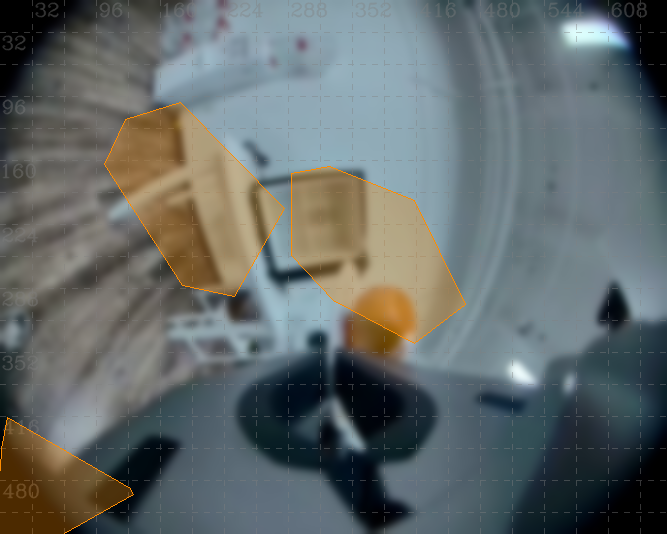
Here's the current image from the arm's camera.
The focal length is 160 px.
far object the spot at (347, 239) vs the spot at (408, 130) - the spot at (408, 130)
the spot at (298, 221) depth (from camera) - 867 millimeters
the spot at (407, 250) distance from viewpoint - 1646 millimeters
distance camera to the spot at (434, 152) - 1222 millimeters
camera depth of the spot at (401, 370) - 71 millimeters
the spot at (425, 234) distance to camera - 1601 millimeters
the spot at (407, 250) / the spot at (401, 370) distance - 1768 millimeters
